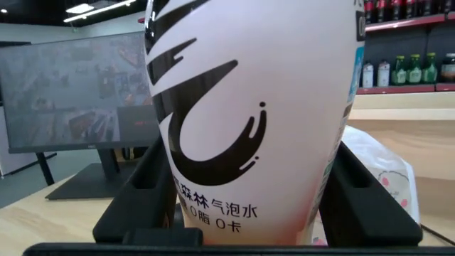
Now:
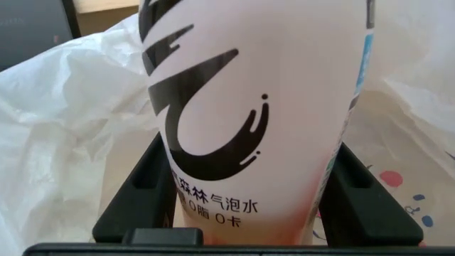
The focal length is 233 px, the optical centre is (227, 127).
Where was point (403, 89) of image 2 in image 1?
hidden
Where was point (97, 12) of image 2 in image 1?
hidden
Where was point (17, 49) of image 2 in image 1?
[156, 133]
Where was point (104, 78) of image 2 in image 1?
hidden
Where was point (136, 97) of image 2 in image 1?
hidden
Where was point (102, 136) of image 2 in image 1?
hidden
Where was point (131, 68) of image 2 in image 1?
hidden
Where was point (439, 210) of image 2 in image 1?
hidden
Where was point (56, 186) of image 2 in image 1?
hidden
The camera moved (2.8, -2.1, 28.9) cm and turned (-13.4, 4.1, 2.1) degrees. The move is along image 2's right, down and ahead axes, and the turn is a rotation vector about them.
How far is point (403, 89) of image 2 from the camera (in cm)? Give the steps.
Same point in image 1: hidden, so can't triangulate
Depth ~ 14.4 cm
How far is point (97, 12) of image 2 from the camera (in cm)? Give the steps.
Same point in image 1: hidden, so can't triangulate
Depth ~ 27.1 cm
